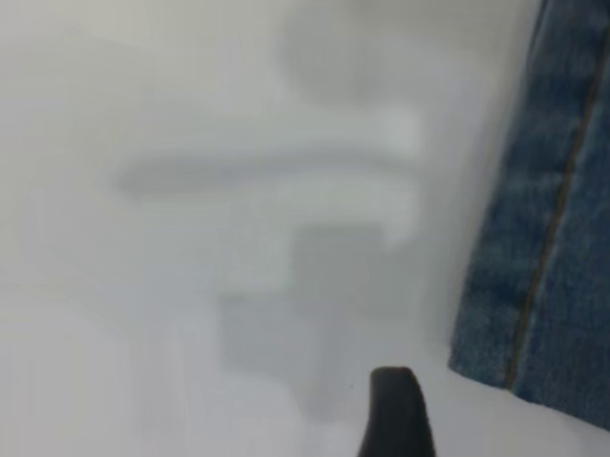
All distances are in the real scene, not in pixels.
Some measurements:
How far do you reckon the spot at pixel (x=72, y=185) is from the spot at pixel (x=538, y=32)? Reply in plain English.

About 121 millimeters, straight-line.

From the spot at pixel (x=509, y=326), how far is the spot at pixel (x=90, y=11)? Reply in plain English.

Looks like 131 millimeters.

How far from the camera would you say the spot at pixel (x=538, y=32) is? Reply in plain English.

Looks like 181 millimeters.

